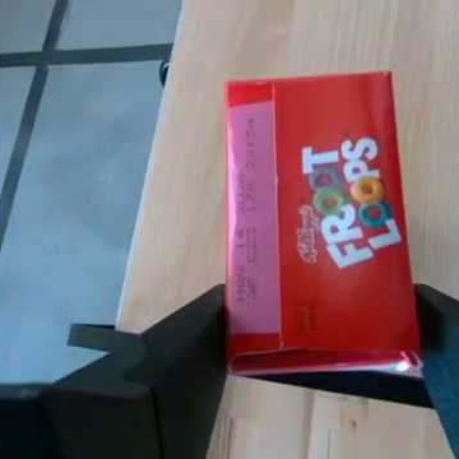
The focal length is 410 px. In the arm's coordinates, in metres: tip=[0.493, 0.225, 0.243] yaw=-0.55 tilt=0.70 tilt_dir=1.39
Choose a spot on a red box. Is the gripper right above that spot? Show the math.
Red box: pixel (321, 314)
Where the gripper would land: (328, 304)
Gap right in the picture ≈ 0.003 m
Gap up in the picture ≈ -0.004 m
Picture right, in the arm's axes = (cos(yaw), sin(yaw)) = (cos(-0.55), sin(-0.55)) = (0.853, -0.523)
Picture up, in the arm's axes = (-sin(yaw), cos(yaw)) = (0.523, 0.853)
Move = gap right · picture right + gap up · picture up = 0.003 · (0.853, -0.523) + (-0.004) · (0.523, 0.853) = (0.000, -0.005) m
New position = tip + move = (0.493, 0.225) + (0.000, -0.005) = (0.493, 0.220) m
Length of the move = √(0.000² + (-0.005)²) = 0.005 m
Lined up (within 0.02 m)? 0.005 < 0.02, so yes
